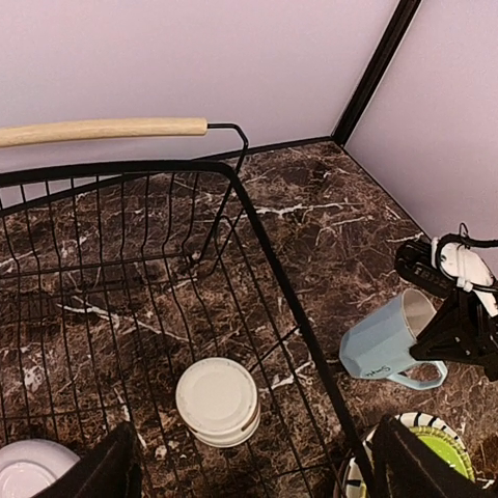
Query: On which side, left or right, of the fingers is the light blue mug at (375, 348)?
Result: right
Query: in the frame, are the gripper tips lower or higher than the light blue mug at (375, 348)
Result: lower
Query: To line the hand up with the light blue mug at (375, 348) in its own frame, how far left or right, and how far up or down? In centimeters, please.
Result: right by 13.0, down by 15.2
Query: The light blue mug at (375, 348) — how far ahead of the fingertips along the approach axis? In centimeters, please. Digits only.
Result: 22.0
